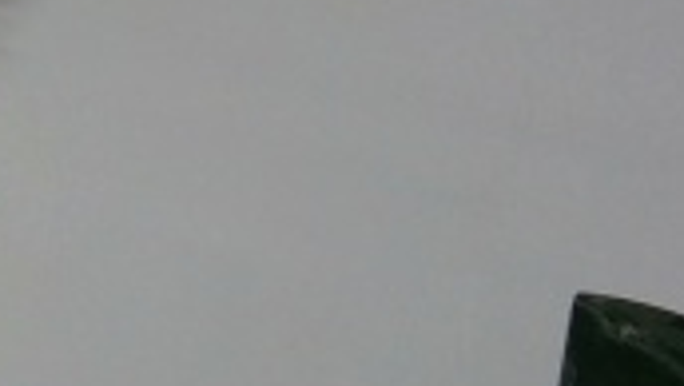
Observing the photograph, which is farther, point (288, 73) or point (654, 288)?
point (288, 73)

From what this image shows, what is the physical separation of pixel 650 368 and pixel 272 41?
0.232m

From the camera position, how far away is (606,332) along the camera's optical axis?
3.64 inches

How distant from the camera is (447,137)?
0.267 metres

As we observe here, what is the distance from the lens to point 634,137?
10.77 inches

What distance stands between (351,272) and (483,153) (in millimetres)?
63

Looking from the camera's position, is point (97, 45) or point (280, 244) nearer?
point (280, 244)

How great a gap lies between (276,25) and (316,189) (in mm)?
88

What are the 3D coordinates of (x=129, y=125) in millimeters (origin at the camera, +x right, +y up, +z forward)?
(-65, 21, 261)

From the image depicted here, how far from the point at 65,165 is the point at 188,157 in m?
0.036

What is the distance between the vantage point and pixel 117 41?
11.71 inches

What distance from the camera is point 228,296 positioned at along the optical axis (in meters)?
0.211

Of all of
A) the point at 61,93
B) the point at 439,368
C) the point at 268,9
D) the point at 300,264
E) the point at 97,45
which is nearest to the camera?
the point at 439,368

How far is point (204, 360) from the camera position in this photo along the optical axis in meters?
0.195

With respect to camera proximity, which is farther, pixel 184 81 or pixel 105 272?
pixel 184 81

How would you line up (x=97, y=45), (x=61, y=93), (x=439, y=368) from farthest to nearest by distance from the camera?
(x=97, y=45) > (x=61, y=93) > (x=439, y=368)

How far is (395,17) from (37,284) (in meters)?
0.166

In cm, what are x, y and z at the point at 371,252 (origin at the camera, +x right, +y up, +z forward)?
(0.7, -1.5, 22.7)

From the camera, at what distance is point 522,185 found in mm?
253

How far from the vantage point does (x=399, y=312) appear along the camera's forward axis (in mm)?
212

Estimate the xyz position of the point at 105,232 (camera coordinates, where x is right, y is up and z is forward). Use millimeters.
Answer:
(-63, -10, 224)

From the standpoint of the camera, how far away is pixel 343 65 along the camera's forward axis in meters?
0.293

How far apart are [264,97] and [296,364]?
106 millimetres
